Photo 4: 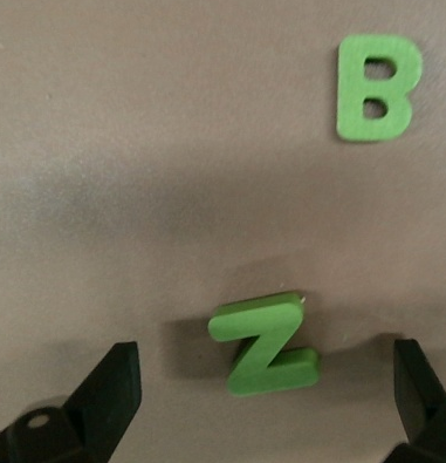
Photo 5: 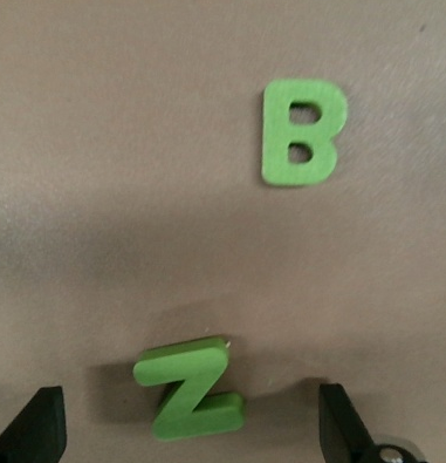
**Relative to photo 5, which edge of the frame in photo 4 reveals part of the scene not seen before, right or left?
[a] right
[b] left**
b

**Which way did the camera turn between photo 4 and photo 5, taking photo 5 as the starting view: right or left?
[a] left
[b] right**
a

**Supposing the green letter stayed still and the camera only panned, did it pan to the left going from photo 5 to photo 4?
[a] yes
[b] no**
a

